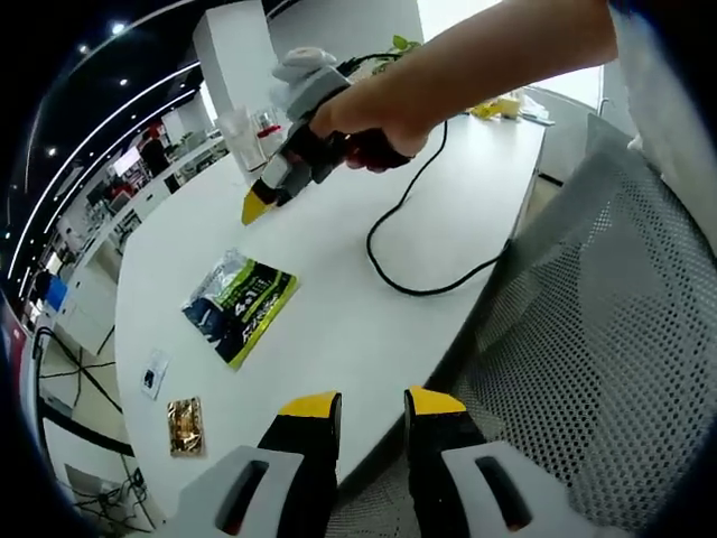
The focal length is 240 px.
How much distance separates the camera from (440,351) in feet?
0.58

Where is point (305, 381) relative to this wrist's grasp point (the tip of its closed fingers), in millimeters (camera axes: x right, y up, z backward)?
(-51, -30, -54)

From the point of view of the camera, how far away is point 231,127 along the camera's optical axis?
0.850 feet

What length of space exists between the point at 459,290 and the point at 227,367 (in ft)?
0.78

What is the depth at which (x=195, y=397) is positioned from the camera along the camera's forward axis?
0.17 metres

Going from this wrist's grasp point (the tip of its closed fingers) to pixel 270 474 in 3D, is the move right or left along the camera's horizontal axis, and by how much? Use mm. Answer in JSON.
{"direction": "left", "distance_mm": 26}

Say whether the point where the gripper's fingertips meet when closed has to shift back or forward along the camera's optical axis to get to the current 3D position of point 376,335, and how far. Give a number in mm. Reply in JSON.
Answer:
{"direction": "forward", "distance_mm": 72}

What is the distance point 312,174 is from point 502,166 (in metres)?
0.36

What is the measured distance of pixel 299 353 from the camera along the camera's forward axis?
0.20 meters

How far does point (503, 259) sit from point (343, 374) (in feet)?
0.66

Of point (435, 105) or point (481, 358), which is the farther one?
point (481, 358)

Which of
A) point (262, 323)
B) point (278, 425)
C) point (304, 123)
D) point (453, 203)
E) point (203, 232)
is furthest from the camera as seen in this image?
point (203, 232)

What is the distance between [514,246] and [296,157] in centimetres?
24.2

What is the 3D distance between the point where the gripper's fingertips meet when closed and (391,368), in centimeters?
5.8

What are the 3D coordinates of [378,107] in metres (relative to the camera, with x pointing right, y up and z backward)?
(0.006, 0.128, -0.136)

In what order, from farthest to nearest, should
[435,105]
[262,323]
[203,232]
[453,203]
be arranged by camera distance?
[203,232]
[453,203]
[262,323]
[435,105]

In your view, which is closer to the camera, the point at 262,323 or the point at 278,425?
the point at 278,425

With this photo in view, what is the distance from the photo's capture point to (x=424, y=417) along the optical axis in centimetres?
8.1

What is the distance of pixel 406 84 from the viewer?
0.12m

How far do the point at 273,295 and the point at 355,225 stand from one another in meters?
0.13

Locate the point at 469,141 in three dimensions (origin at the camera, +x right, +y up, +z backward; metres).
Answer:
(0.239, 0.340, -0.453)

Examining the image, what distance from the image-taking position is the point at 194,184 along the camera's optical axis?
667mm

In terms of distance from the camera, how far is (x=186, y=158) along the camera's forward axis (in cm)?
171.3

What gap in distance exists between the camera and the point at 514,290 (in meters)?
0.18

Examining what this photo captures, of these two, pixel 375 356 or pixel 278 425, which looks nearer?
pixel 278 425

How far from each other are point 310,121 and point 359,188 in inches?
7.73

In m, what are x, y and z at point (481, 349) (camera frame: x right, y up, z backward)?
(0.097, -0.056, -0.184)
